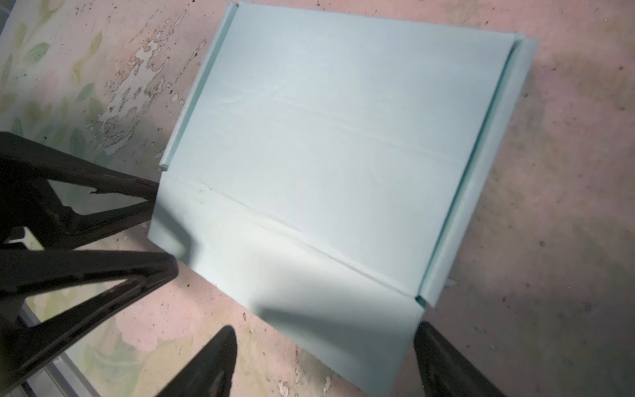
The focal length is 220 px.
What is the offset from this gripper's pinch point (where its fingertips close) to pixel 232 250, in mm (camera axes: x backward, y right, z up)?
(-14, -43, 31)

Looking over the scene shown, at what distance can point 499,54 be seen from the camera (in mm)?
86

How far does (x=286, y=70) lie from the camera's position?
4.48 inches

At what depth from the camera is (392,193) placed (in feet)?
0.294

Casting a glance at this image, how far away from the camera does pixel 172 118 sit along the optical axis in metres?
0.192

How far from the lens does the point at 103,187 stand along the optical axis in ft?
0.409

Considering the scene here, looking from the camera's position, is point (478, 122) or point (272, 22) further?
point (272, 22)

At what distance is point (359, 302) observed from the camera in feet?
0.287

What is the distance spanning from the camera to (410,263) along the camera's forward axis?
0.084 meters

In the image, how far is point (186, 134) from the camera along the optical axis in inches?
4.98

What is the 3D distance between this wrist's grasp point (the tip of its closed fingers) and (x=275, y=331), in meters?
0.056

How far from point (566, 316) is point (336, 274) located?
106mm

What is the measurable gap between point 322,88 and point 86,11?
35.1 centimetres

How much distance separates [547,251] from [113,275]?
7.74 inches

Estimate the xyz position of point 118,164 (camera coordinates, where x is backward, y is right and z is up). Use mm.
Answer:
(-203, -186, 37)

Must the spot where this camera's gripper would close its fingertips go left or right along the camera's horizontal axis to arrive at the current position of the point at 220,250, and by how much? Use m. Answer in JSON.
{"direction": "left", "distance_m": 0.050}

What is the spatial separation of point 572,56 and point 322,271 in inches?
6.39

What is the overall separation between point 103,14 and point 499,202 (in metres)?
0.409

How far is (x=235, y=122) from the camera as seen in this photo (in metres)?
0.118

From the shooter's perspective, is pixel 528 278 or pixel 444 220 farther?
pixel 528 278

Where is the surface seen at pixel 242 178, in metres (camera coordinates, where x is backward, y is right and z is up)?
(-0.111, -0.040, 0.013)

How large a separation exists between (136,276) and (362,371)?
0.106 metres

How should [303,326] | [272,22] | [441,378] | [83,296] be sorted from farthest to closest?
[83,296] → [272,22] → [303,326] → [441,378]

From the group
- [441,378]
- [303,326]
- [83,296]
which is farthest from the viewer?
[83,296]

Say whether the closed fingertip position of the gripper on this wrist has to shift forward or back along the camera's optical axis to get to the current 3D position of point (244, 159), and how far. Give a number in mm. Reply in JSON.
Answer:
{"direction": "forward", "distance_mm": 18}

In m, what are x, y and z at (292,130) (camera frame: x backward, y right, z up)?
(-0.107, -0.014, 0.035)

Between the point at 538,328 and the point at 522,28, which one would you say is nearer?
the point at 538,328
